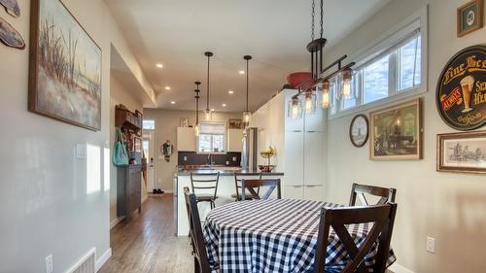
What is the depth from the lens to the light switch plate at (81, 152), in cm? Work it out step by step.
Edge pixels: (80, 143), (80, 158)
Real size across the line of sight ≈ 13.2 cm
Size in pixels = 158 - 143 = 15 px
Focal length ≈ 270 px
Depth = focal length * real size / size in pixels = 270 * 13.2 / 15 = 237.6 cm
